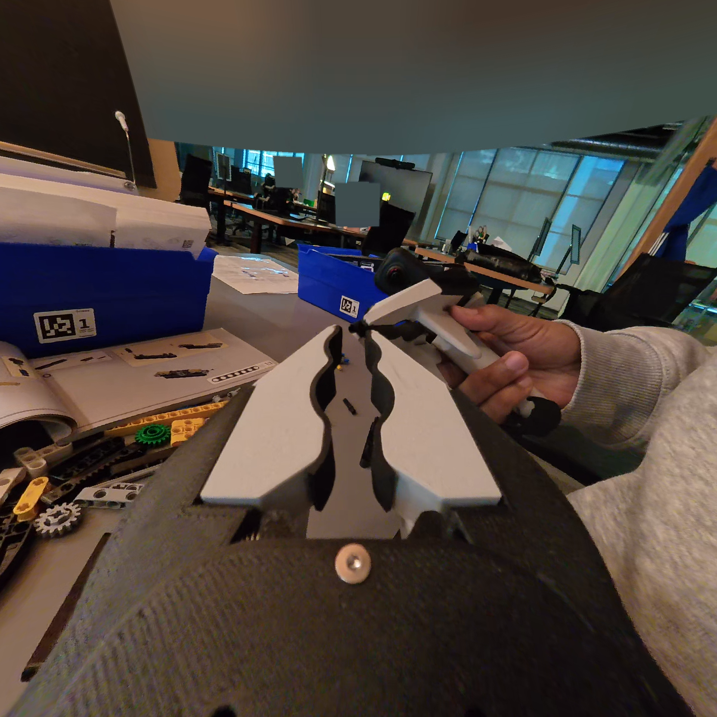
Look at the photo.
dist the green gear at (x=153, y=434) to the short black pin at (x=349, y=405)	17.0 centimeters
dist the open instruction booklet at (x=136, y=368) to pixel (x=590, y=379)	38.8 centimeters
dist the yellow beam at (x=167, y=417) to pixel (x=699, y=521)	32.0 centimeters
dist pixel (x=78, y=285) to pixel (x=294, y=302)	34.4 centimeters
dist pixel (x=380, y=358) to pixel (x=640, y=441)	27.2 centimeters
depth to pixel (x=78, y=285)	26.5 centimeters
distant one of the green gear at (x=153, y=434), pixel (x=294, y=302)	pixel (x=294, y=302)
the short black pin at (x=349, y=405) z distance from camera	31.5 centimeters
